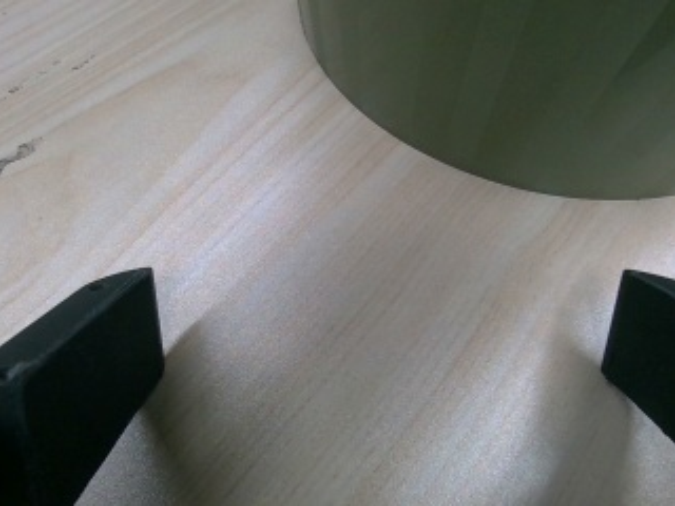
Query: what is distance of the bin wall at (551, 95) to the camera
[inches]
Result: 3.5 inches
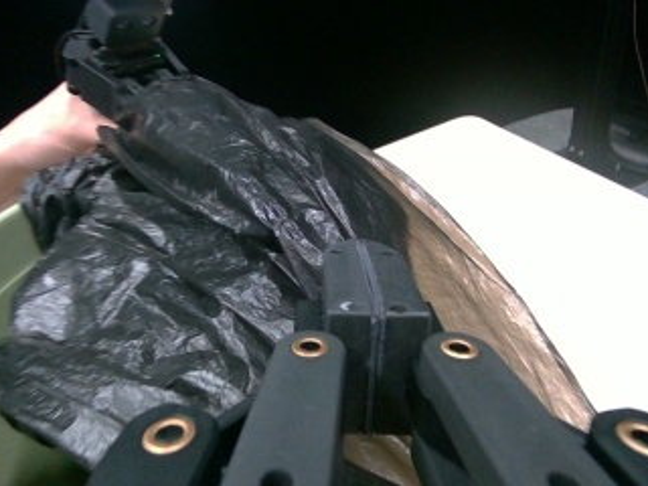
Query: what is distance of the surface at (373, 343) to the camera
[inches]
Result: 3.1 inches
